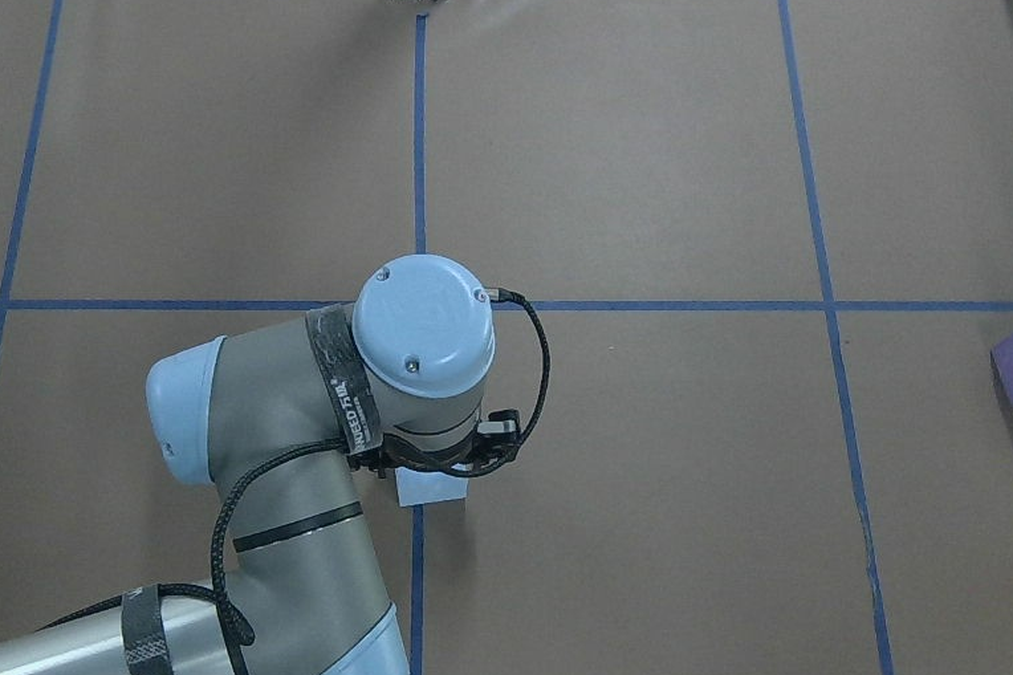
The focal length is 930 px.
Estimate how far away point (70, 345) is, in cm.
88.5
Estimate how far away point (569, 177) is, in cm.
95.0
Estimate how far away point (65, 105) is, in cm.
97.5
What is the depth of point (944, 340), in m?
0.893
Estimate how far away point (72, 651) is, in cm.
48.1
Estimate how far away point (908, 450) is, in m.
0.854
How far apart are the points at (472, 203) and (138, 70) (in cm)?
39.1
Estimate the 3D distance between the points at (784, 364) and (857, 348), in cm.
7.4
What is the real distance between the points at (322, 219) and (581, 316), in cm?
27.6
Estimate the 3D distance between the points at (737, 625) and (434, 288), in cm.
46.7
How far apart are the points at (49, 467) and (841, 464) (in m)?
0.719
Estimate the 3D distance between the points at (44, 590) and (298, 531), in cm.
41.0
